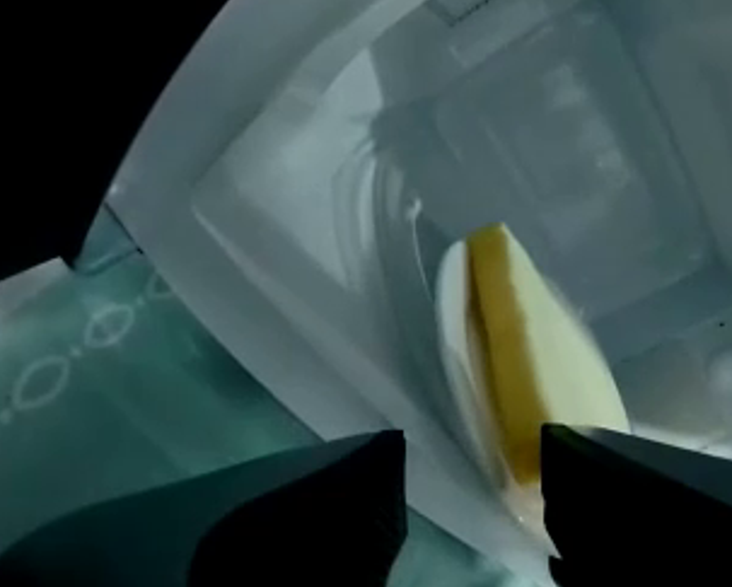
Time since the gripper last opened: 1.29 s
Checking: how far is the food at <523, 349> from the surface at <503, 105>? 9.1 inches
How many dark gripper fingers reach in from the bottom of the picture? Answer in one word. Two
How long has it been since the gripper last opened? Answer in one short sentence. It has been 1.29 s since the gripper last opened.
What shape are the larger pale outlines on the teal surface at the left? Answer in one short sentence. They are ovals.
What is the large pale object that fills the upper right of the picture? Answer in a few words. A pale plastic container
